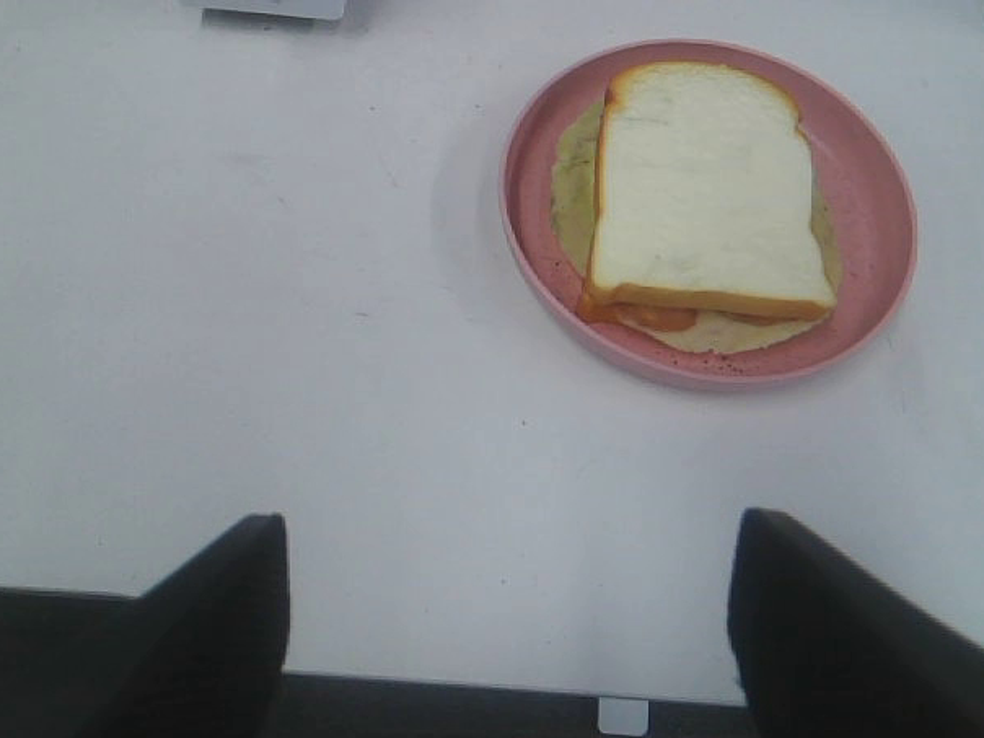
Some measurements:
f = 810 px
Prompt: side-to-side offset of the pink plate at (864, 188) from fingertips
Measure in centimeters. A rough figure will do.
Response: Right: 19 cm.

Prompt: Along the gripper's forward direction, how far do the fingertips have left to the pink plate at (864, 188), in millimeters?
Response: Roughly 330 mm.

